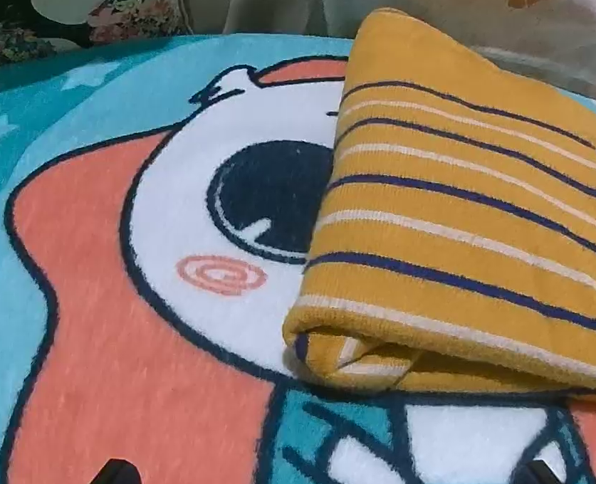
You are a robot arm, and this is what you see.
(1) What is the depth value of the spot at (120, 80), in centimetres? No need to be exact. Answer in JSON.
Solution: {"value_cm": 35}
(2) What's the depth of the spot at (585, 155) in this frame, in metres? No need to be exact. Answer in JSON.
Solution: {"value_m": 0.21}
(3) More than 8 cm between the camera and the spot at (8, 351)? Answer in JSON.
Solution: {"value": true}
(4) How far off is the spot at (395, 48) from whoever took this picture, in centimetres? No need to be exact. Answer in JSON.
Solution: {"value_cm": 28}
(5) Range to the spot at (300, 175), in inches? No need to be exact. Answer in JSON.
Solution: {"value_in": 11}
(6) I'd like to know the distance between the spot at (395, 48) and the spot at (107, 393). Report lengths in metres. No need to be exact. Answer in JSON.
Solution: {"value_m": 0.27}
